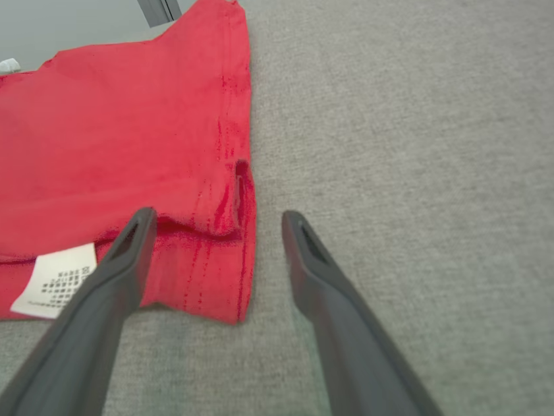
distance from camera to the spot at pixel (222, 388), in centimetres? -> 10.2 cm
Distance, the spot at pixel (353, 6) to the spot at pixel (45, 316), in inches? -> 10.1 in
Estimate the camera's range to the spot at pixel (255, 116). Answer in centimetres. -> 17.0 cm
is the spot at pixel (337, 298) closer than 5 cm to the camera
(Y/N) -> N
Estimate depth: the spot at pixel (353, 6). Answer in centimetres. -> 22.5 cm
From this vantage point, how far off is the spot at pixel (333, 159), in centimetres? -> 14.6 cm
